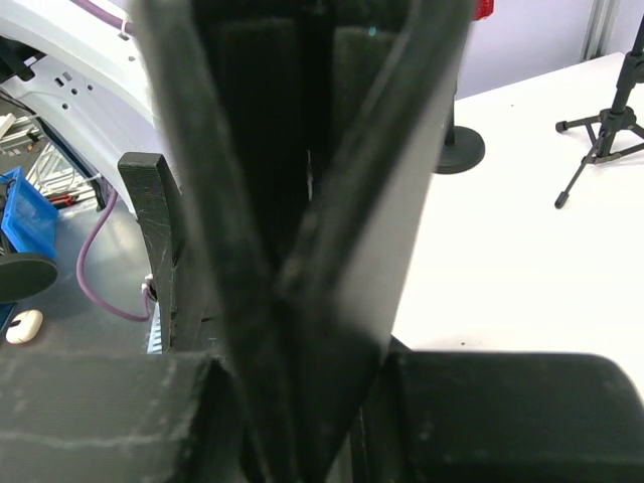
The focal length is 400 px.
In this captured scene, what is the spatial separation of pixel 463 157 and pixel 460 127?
0.076 metres

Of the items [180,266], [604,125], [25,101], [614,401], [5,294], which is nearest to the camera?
[614,401]

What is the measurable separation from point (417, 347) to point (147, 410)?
44.8 centimetres

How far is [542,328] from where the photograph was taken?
1.395 feet

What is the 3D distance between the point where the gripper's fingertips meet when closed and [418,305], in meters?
0.359

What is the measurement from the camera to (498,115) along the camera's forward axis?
67.7 centimetres

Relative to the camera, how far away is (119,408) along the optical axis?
0.031 meters

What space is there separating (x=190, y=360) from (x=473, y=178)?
61.7 centimetres

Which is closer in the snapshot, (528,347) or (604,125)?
(528,347)

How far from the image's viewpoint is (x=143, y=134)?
17.34 inches

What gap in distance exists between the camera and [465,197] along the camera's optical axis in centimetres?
57.6

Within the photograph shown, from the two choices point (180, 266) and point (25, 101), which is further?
point (25, 101)

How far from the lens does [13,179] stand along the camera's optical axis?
752 millimetres

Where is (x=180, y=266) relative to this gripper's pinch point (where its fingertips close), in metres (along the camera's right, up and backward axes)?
(-0.074, 0.004, -0.063)

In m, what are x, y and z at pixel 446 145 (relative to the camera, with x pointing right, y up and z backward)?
(0.199, 0.155, -0.638)

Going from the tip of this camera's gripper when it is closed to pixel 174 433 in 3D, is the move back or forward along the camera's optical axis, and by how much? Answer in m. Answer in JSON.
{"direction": "back", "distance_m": 0.116}

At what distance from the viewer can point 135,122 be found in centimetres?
43.1

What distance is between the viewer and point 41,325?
2.064ft

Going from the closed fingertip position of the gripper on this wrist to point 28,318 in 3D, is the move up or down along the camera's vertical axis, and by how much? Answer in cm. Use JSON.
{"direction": "down", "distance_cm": 10.5}

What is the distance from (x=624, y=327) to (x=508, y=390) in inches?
18.96

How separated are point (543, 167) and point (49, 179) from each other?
3.459 feet

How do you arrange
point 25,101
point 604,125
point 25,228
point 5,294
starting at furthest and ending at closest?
1. point 25,228
2. point 5,294
3. point 604,125
4. point 25,101

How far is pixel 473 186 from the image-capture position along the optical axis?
58.5 cm

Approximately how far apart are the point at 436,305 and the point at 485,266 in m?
0.083

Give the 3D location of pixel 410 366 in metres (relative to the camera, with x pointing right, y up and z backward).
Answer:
(0.007, -0.011, -0.034)

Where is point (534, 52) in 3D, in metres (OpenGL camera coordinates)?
(0.409, 0.365, -0.756)

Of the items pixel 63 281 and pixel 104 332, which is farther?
pixel 63 281
